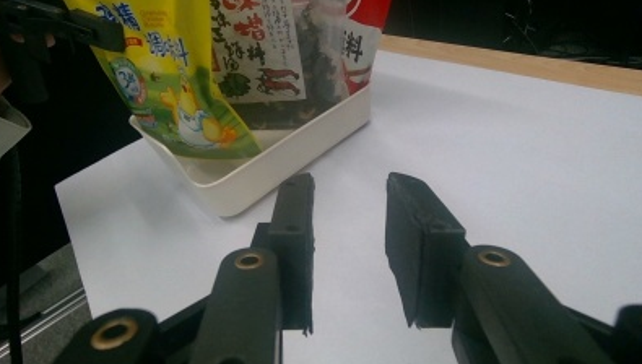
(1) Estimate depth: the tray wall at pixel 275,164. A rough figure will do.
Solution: roughly 34 centimetres
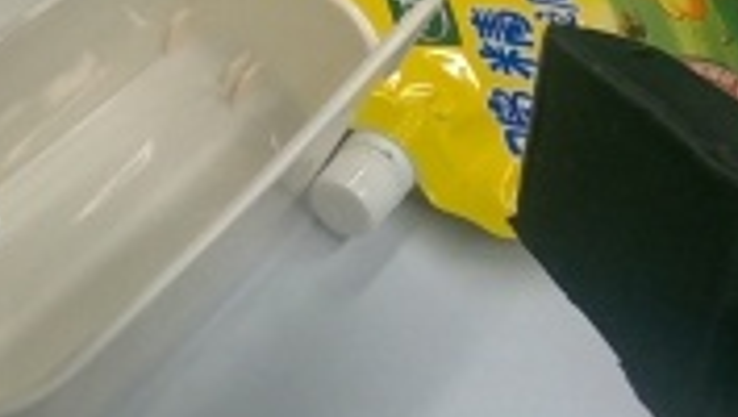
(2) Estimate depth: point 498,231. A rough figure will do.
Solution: roughly 25 centimetres
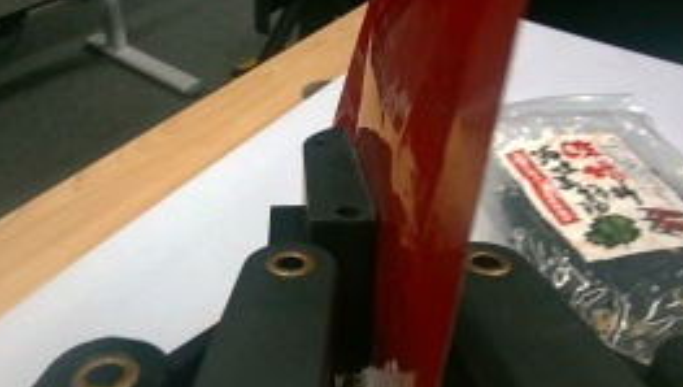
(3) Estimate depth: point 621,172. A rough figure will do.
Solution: roughly 39 centimetres
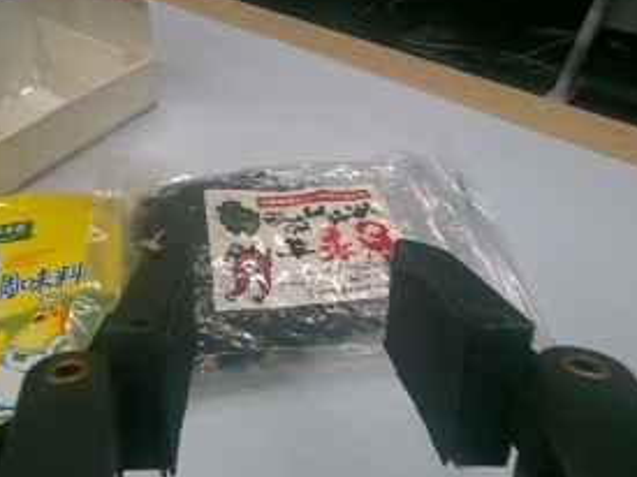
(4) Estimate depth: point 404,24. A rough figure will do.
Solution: roughly 202 centimetres
